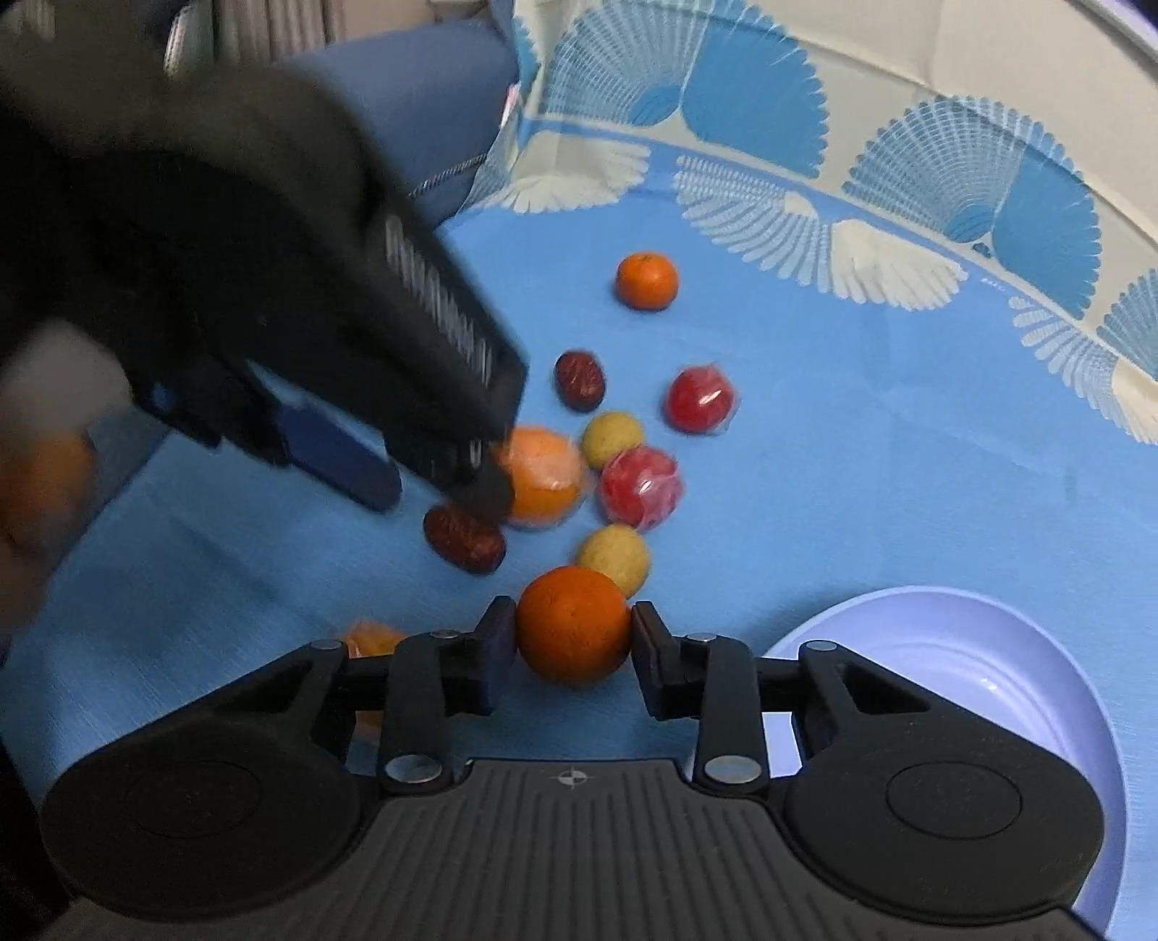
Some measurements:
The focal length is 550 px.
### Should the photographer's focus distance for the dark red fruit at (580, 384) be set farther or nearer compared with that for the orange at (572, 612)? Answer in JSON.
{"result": "farther"}

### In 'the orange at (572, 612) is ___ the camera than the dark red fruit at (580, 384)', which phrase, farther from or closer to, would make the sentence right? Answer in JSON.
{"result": "closer to"}

